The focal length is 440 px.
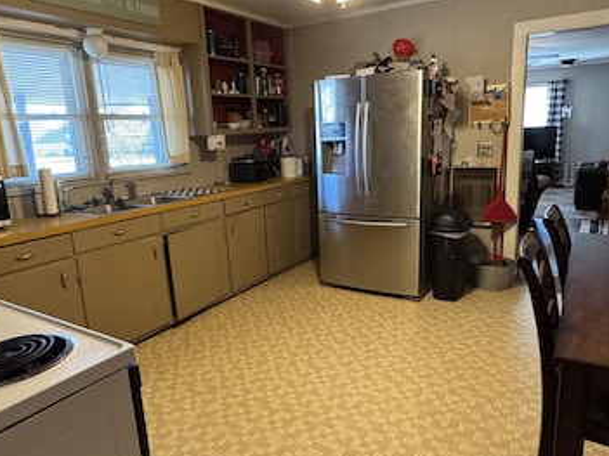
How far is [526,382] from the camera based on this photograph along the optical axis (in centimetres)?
228

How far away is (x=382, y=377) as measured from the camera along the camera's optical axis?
2.39m

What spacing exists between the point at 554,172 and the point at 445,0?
6.19m

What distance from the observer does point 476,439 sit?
189 cm

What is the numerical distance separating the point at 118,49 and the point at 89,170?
925 millimetres

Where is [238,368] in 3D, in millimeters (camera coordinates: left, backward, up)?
(378, -2544, -810)

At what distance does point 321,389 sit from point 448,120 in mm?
2482

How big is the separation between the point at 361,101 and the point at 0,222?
94.1 inches

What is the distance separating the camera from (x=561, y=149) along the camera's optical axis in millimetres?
9121

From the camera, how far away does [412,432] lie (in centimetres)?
195

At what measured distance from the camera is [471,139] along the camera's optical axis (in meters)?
3.73

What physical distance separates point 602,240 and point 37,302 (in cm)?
279

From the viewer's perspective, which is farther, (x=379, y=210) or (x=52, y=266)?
(x=379, y=210)

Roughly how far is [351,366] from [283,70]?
10.3ft

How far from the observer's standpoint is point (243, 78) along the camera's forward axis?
13.4 feet

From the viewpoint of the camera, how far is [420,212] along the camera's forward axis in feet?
10.8

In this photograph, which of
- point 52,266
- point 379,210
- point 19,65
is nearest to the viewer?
point 52,266

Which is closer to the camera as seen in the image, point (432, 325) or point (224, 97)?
point (432, 325)

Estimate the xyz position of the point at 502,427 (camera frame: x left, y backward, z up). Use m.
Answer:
(-0.88, -1.95, -0.89)

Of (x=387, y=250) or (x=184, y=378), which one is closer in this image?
(x=184, y=378)

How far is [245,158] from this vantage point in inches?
155

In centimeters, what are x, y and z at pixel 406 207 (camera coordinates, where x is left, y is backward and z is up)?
(-76, -329, 15)

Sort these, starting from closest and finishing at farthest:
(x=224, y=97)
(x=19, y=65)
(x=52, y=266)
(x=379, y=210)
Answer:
1. (x=52, y=266)
2. (x=19, y=65)
3. (x=379, y=210)
4. (x=224, y=97)
